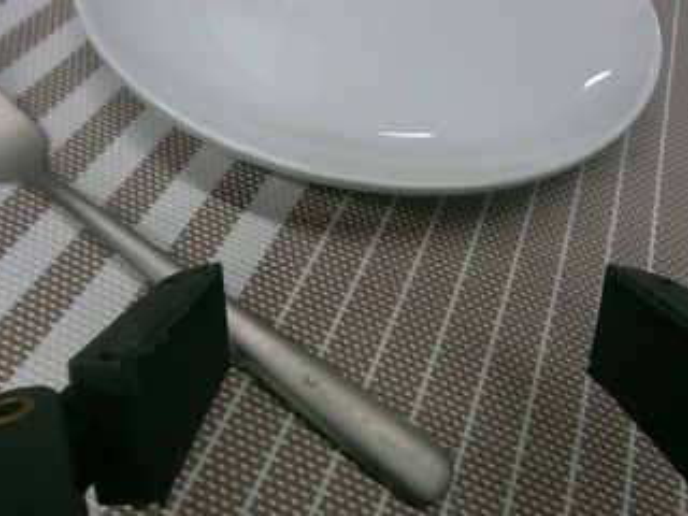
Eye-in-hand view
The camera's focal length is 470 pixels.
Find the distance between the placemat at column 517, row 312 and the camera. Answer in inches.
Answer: The depth is 4.8 inches.
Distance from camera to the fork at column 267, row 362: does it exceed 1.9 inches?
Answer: Yes.
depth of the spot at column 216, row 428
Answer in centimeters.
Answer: Roughly 10.3 centimeters from the viewpoint.
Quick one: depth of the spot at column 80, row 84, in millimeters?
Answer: Approximately 148 millimeters.
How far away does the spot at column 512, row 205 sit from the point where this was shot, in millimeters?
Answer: I'd say 139 millimeters.
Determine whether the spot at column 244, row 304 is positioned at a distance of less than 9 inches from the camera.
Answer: Yes.
